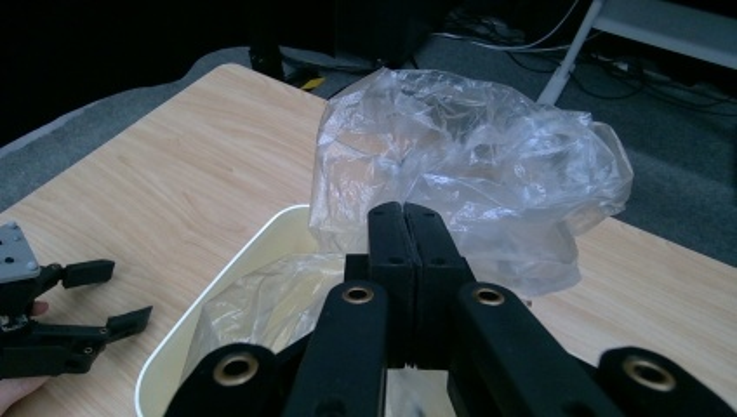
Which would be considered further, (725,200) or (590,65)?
(590,65)

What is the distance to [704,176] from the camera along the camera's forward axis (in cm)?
137.2

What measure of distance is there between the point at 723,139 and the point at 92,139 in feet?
7.92

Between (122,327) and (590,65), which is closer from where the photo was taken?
(122,327)

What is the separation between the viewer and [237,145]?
49.4 centimetres

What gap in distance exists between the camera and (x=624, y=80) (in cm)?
170.7

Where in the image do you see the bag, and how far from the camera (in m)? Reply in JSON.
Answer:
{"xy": [470, 165], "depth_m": 0.153}

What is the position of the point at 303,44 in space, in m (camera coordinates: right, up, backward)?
(-0.250, 0.639, -1.466)

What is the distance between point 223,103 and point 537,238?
1.682 feet

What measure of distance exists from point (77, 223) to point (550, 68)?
1877mm

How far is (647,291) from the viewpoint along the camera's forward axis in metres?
0.38

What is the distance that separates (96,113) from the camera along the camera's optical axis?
4.702ft

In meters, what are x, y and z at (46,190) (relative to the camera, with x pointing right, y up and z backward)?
(-0.382, 0.021, -0.445)

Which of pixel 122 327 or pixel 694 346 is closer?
pixel 122 327

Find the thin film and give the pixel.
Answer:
(263,304)

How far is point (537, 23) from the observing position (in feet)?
5.79

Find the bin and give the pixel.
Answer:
(252,237)

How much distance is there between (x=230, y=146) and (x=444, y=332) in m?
0.47

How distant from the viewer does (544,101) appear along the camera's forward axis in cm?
155.2

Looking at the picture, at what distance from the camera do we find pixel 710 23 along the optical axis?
1403mm
